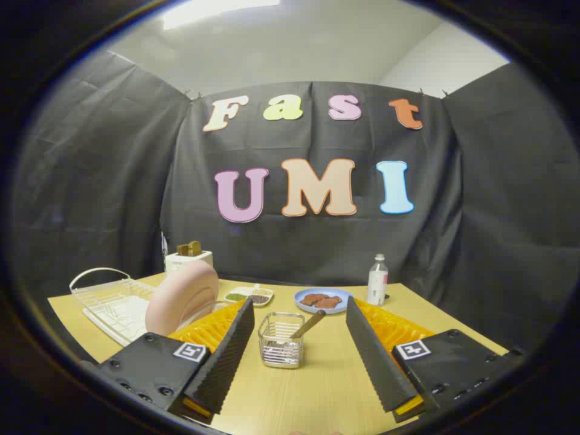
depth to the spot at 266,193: 97 cm
